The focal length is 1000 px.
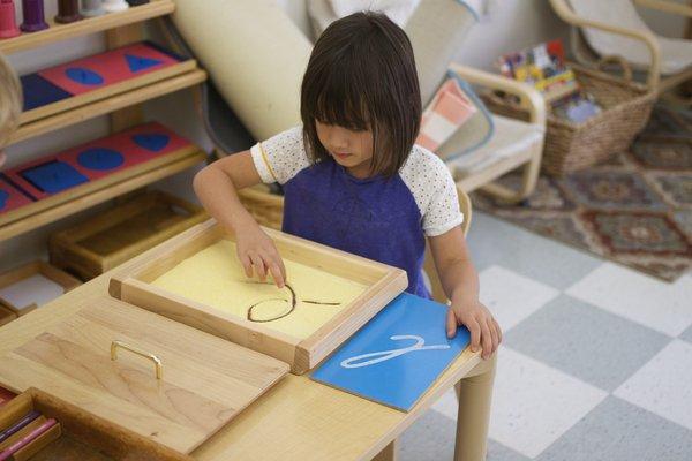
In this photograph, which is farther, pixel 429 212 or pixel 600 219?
pixel 600 219

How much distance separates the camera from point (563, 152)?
3580 millimetres

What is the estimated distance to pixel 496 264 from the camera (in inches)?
122

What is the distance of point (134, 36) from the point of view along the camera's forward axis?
2.64 meters

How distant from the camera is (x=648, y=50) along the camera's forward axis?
4.06 metres

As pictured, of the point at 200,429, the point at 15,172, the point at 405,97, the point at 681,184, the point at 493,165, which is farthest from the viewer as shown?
the point at 681,184

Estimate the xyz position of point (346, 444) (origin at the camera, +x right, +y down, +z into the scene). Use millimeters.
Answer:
(1, 262, 1228)

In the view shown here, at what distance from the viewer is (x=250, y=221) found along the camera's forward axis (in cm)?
166

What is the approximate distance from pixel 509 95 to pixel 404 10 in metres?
0.80

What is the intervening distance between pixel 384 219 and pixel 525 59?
2317 mm

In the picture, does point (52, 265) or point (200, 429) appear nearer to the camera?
point (200, 429)

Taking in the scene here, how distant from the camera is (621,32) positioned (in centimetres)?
372

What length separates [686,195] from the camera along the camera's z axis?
11.7 ft

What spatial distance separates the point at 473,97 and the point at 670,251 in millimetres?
838

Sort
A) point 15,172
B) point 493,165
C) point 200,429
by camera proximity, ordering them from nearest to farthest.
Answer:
point 200,429 < point 15,172 < point 493,165

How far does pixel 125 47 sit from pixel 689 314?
5.68 feet

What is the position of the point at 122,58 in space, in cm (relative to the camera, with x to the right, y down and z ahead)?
(-56, -44, 253)

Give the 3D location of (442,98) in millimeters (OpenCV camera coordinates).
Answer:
(273, -374, 2840)

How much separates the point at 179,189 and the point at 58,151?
46cm

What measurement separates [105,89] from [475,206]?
153cm

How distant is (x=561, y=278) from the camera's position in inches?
119

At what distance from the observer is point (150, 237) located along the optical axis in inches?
101

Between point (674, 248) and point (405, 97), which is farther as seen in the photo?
point (674, 248)
